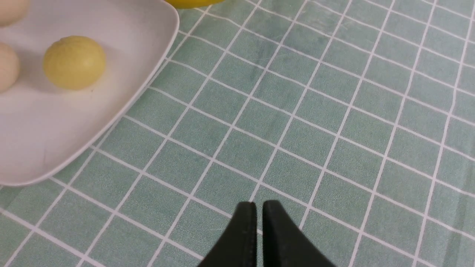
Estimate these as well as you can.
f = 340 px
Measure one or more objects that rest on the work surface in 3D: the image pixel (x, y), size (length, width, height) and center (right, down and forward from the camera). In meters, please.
yellow object: [71, 62], [0.052, 0.042, 0.044], [-0.151, -0.060, 0.326] m

